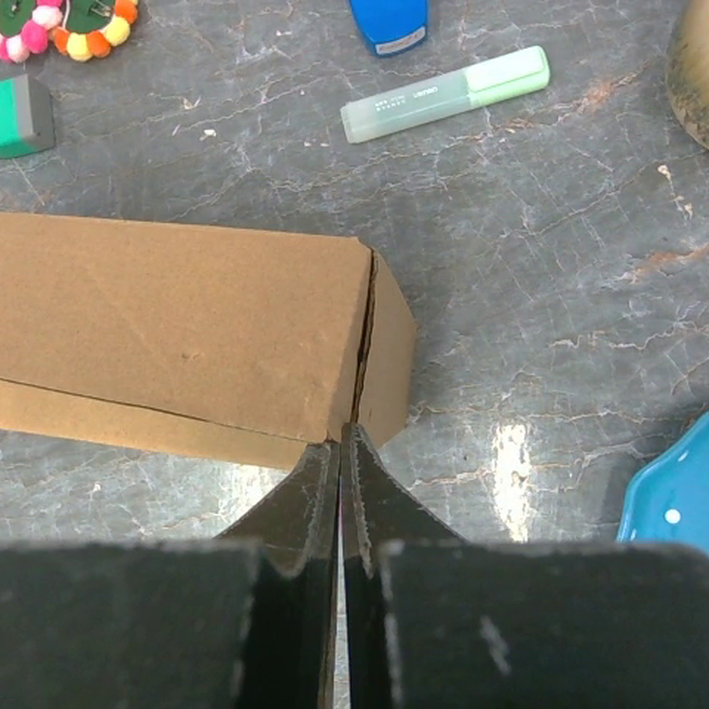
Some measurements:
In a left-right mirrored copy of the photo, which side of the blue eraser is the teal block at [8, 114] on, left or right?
Right

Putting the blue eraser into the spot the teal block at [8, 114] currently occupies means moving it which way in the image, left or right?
Left

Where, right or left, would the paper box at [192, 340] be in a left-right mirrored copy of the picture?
Right

